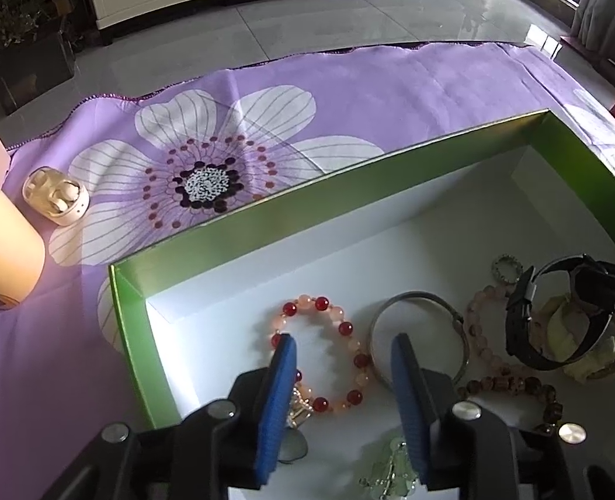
Operator: Compute the depth of the point at x=527, y=72 in camera coordinates. (Unit: cm) Round it.
Robot: 35 cm
Operator: What's the length of the vector from the point at x=440, y=459 to the point at x=198, y=392, in cm? Round it.
Robot: 14 cm
Operator: Distance of the point at x=133, y=223 from camera < 42 cm?
Robot: yes
